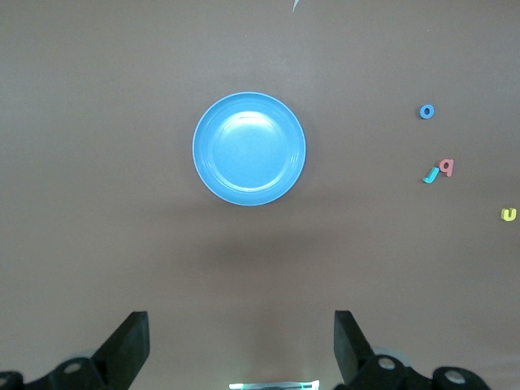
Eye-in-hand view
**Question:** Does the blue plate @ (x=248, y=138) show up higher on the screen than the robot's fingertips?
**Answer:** Yes

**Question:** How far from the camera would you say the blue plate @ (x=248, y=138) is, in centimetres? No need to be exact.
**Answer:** 56 centimeters

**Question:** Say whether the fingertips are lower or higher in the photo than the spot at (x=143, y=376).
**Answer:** Higher

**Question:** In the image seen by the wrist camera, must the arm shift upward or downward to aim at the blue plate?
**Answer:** Up

